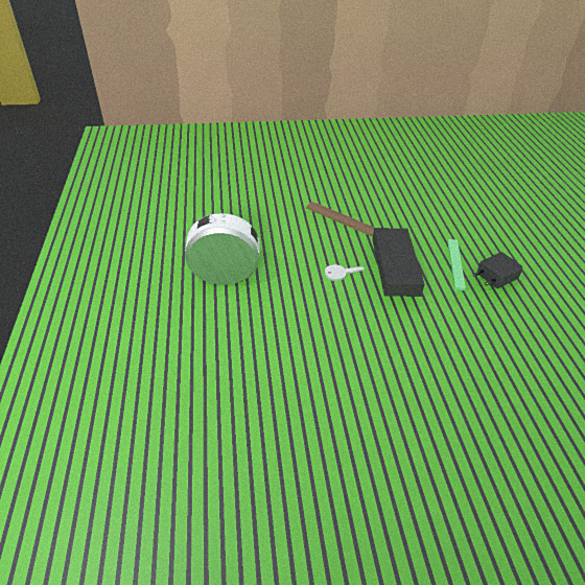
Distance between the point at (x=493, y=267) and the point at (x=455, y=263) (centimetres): 4.8 cm
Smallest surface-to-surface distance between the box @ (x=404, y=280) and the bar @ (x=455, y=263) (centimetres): 4.4 cm
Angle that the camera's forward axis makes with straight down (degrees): 47°
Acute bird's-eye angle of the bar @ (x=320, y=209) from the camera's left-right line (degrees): 36°
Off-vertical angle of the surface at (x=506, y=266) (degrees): 89°
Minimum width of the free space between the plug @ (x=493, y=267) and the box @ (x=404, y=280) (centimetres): 6.8 cm
